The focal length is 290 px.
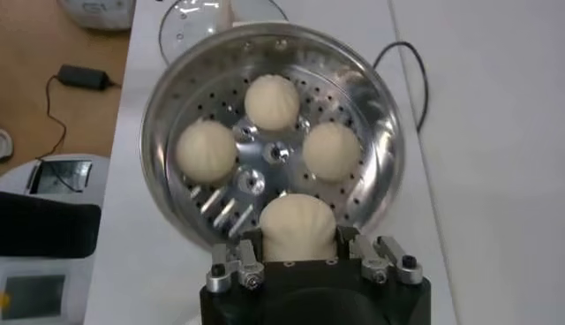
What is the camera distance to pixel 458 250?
1.756 feet

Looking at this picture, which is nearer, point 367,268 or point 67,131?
point 367,268

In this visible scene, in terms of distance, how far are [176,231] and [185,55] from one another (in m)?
0.29

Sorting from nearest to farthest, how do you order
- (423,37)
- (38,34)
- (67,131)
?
(423,37) → (67,131) → (38,34)

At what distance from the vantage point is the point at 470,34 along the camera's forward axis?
0.70m

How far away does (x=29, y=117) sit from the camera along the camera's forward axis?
1.27 meters

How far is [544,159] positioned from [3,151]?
1803 millimetres

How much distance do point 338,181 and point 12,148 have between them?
4.846ft

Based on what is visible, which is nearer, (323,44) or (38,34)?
(323,44)

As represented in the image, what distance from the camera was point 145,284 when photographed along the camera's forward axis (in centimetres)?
46.1

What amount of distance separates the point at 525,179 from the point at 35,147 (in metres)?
1.68

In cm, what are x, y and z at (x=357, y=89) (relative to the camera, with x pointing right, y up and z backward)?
(9.7, 10.4, -38.7)

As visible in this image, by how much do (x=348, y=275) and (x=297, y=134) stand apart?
270 millimetres

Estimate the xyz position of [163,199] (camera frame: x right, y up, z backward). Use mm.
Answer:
(-126, -32, -302)

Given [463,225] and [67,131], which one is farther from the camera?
[67,131]

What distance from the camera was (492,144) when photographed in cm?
61.8

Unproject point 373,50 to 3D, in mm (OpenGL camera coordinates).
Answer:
(200, 263, -651)

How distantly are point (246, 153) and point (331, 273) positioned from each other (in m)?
0.26

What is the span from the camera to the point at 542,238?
22.03 inches

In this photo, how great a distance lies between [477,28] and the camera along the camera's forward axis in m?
0.71

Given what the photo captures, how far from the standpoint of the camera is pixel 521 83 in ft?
2.22

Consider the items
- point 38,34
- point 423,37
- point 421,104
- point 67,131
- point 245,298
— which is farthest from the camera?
point 38,34

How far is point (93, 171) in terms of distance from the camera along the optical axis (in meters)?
1.01
